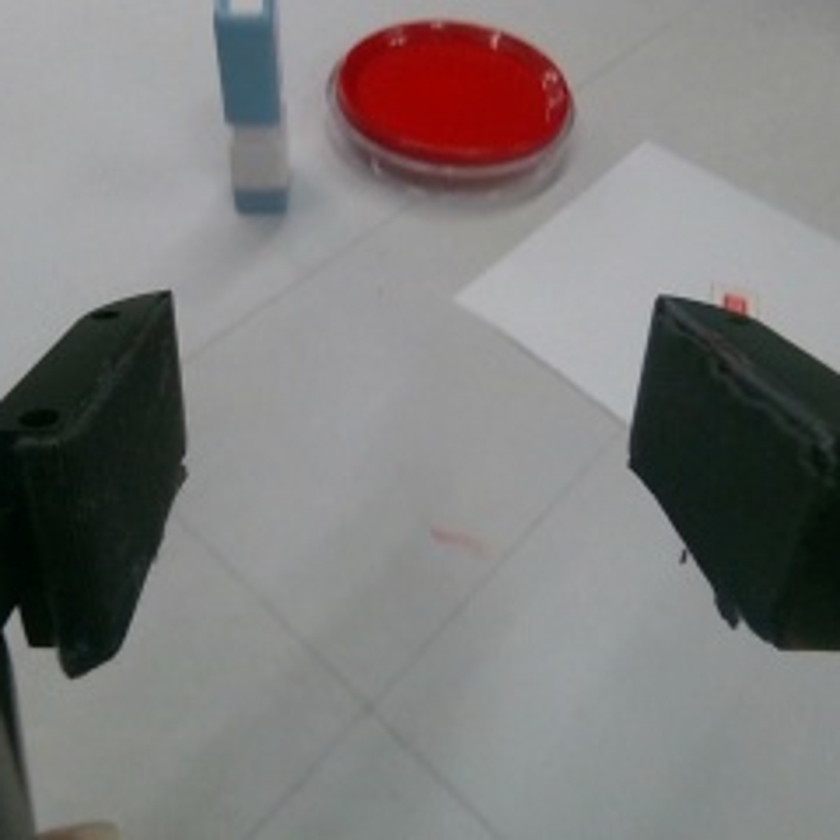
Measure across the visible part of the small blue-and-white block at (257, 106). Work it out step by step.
Real span ≈ 1.4 cm
Endpoints: (226, 109), (282, 105)
Apparent span = √((282 - 226)² + (109 - 105)²) = 56 px
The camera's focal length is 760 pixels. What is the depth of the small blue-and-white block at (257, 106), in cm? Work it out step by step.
Distance = focal length × real span / apparent span = 760 × 1.4 / 56 = 19.0 cm
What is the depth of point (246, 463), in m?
0.175
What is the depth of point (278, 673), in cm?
14.8
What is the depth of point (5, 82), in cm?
25.6
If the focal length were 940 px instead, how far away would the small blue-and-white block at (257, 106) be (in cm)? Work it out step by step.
Distance = focal length × real span / apparent span = 940 × 1.4 / 56 = 23.5 cm
